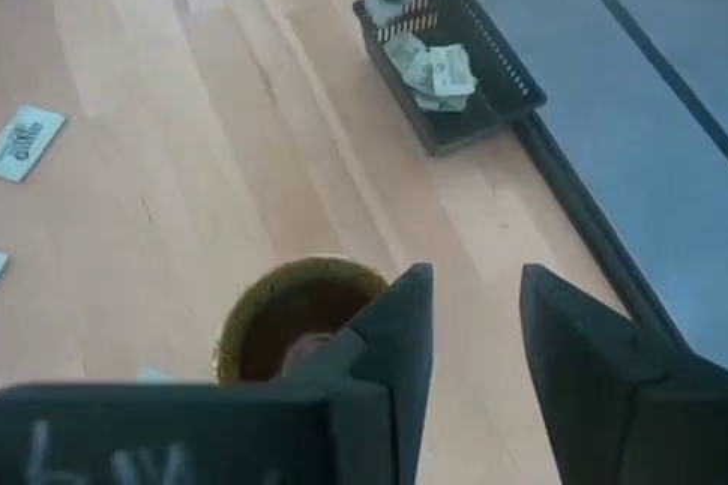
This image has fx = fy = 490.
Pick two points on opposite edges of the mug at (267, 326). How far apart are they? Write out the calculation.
Physical span ≈ 8.6 cm
Endpoints: (214, 366), (355, 262)
Span in pixels = sqrt((355 - 214)^2 + (366 - 262)^2) = 175 px
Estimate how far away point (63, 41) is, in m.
0.413
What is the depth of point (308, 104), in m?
0.432
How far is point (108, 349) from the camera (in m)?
0.327
